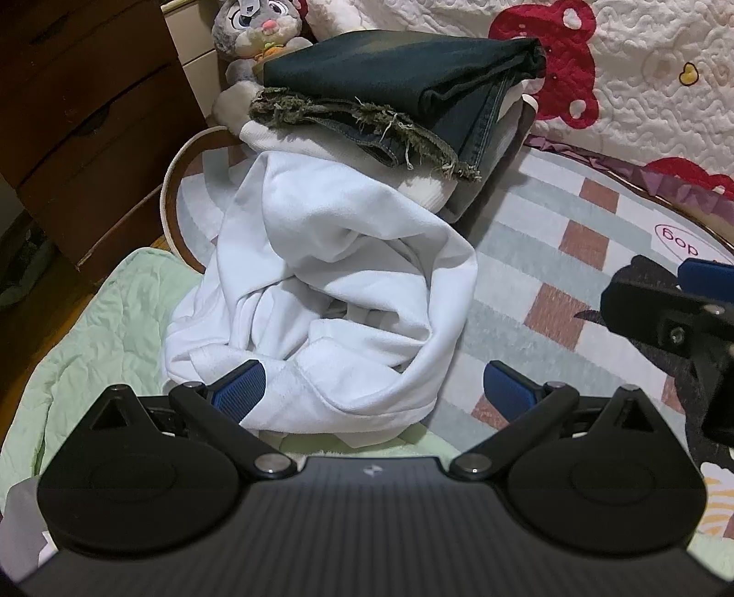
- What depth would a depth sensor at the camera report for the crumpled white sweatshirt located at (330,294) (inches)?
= 11.0
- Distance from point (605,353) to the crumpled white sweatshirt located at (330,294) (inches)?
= 12.4
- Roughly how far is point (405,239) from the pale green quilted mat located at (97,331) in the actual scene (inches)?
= 18.2
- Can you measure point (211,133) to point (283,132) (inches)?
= 7.2
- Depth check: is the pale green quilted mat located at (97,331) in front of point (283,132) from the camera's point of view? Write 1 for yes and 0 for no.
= 0
